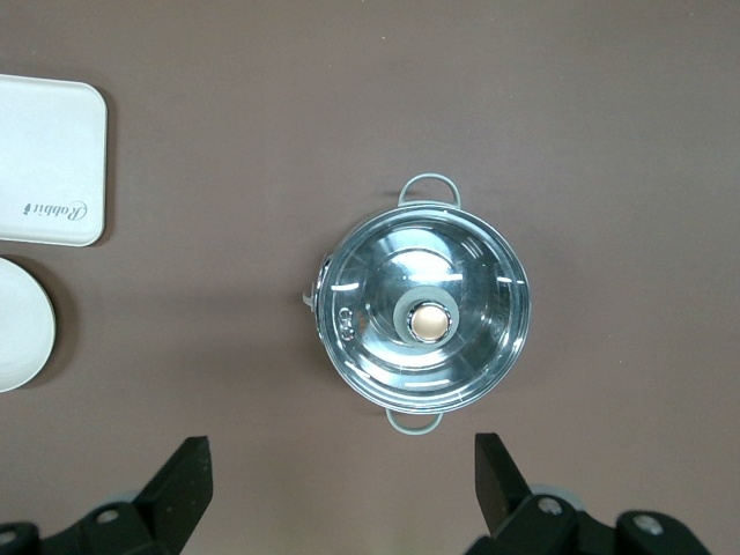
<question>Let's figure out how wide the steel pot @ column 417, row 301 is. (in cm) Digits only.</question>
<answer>24.2</answer>
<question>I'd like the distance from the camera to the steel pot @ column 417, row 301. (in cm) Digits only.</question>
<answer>46.7</answer>
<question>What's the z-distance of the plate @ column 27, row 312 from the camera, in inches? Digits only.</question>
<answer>24.7</answer>
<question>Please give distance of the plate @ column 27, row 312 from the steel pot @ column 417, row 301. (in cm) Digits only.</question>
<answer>56.0</answer>
